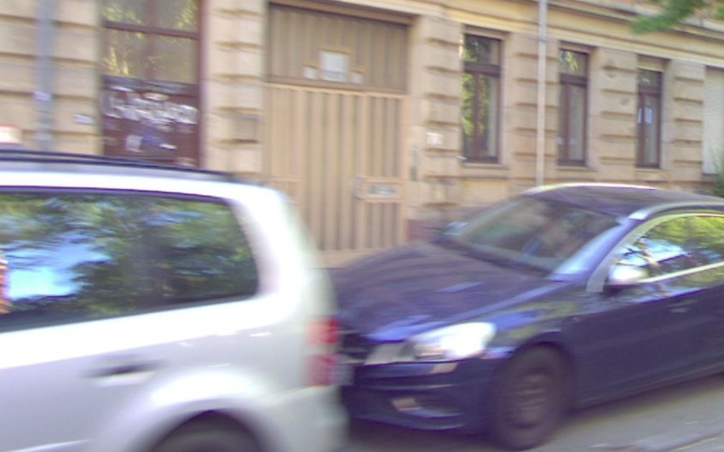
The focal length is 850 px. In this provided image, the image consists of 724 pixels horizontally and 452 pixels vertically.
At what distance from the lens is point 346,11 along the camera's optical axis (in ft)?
38.9

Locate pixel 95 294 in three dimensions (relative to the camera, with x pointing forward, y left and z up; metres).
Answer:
(3.44, 0.98, -0.25)

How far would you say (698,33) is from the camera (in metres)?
15.4

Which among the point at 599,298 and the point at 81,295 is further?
the point at 599,298

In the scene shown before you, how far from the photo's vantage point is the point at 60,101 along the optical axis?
32.4 feet

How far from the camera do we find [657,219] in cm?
576

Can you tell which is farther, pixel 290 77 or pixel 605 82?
pixel 605 82

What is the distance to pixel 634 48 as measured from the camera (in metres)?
14.5

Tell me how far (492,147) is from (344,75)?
303cm

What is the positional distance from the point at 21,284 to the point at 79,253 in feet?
0.72

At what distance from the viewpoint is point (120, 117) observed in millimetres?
10488

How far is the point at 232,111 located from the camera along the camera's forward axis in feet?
35.6

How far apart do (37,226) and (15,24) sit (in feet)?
23.2

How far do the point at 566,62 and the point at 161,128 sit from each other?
25.8 feet

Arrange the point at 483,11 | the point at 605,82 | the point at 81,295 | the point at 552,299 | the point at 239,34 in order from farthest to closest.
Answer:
the point at 605,82
the point at 483,11
the point at 239,34
the point at 552,299
the point at 81,295

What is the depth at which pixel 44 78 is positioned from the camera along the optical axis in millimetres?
9567

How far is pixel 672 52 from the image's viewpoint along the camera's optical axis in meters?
15.1

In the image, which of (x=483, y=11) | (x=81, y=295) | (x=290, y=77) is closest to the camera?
(x=81, y=295)

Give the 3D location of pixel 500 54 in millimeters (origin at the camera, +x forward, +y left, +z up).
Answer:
(13286, -2213, 2650)

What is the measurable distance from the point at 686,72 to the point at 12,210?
47.0ft

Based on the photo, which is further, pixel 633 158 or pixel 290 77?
pixel 633 158

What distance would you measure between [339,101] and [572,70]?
537cm

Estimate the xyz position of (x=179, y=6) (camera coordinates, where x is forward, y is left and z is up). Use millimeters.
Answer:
(11719, 2375, 2825)
